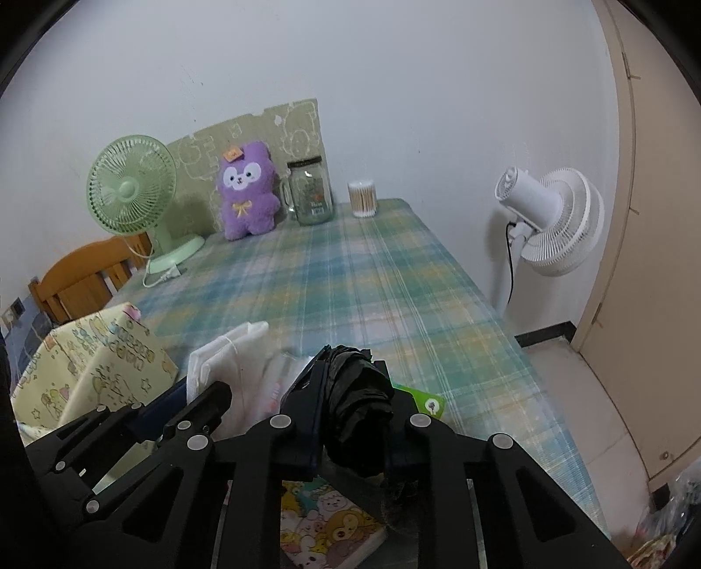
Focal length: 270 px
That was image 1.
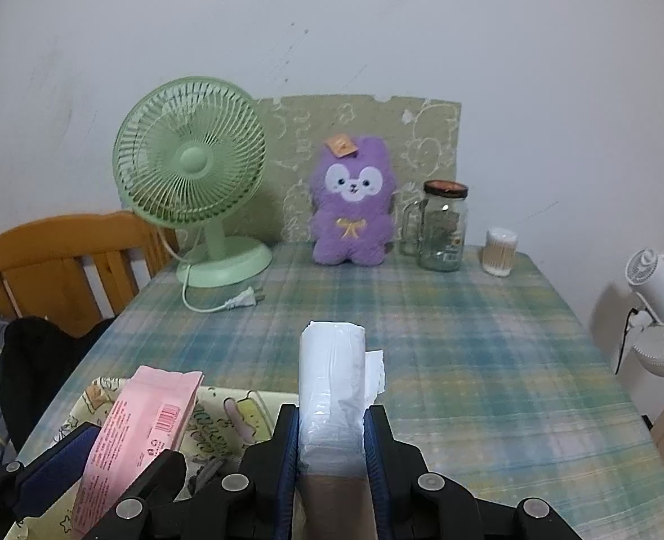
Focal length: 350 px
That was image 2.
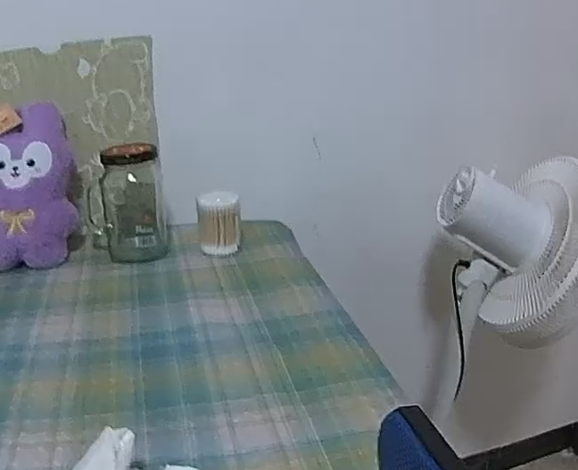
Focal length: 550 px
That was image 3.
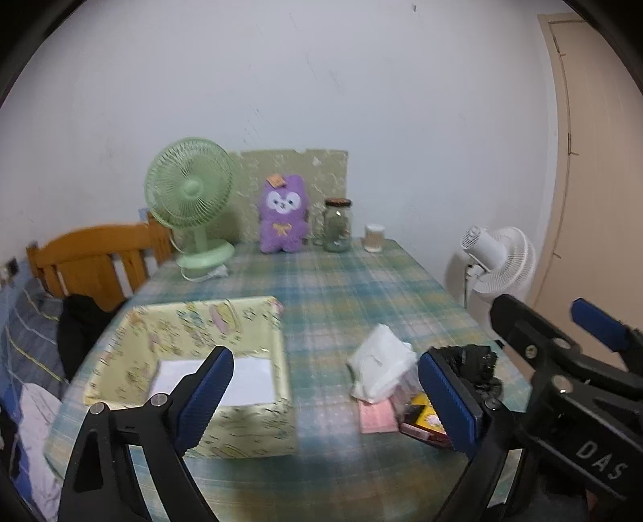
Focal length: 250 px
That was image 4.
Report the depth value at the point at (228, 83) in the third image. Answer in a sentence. The camera's distance to the point at (228, 83) in the third image comes out to 0.747 metres.
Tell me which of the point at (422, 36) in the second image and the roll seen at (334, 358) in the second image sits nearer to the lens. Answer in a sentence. When the point at (422, 36) in the second image and the roll seen at (334, 358) in the second image are compared by distance to the camera, the closer is the roll seen at (334, 358) in the second image.
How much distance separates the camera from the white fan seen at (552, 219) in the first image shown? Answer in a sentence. Along the camera's viewing axis, the white fan seen at (552, 219) in the first image shown is 0.465 metres out.
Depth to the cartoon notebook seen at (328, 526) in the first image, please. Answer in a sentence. The z-distance from the camera to the cartoon notebook seen at (328, 526) in the first image is 0.104 metres.
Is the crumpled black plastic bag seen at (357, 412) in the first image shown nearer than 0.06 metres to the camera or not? no
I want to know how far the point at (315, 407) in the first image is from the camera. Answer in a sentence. The point at (315, 407) in the first image appears at a camera distance of 0.087 metres.
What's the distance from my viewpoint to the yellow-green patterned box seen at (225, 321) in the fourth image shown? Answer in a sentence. From where the picture was taken, the yellow-green patterned box seen at (225, 321) in the fourth image shown is about 0.280 metres away.
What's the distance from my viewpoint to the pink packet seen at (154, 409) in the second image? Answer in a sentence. Seen from the camera, the pink packet seen at (154, 409) in the second image lies at a depth of 0.125 metres.
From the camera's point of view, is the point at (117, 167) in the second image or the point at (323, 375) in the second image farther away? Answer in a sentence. Comparing how far the point at (323, 375) in the second image and the point at (117, 167) in the second image are from the camera, the farther is the point at (117, 167) in the second image.
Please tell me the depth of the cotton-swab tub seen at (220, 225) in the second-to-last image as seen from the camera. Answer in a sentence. Looking through the camera, the cotton-swab tub seen at (220, 225) in the second-to-last image is about 0.683 metres away.
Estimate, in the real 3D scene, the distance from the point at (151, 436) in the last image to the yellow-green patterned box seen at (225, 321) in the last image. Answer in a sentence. Measured point to point, the point at (151, 436) in the last image and the yellow-green patterned box seen at (225, 321) in the last image are 0.241 metres apart.
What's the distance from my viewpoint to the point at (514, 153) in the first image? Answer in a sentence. The point at (514, 153) in the first image lies at roughly 0.559 metres from the camera.
